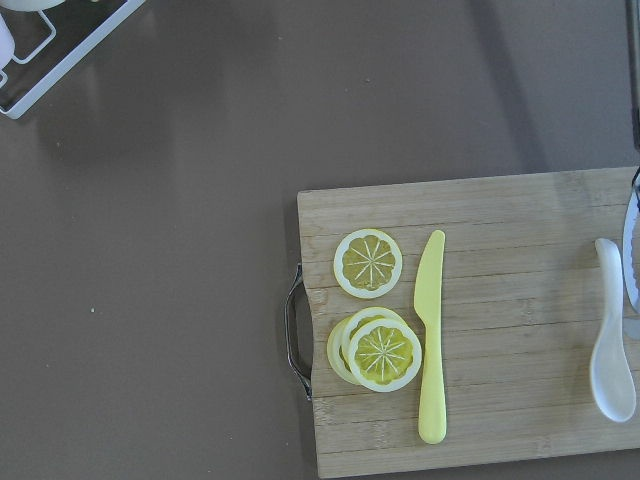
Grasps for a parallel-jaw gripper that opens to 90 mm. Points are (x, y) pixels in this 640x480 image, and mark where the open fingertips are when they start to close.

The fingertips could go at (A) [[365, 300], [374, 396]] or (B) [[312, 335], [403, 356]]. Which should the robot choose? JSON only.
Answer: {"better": "A", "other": "finger_hits_object"}

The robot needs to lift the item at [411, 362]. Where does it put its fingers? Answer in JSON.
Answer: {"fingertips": [[360, 302], [397, 393]]}

